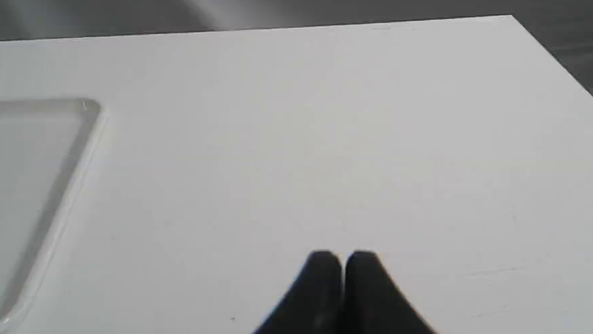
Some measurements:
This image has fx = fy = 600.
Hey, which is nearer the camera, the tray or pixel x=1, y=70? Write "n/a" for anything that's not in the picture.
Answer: The tray
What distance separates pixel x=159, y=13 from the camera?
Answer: Roughly 830 millimetres
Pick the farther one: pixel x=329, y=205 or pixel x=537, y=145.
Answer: Pixel x=537, y=145
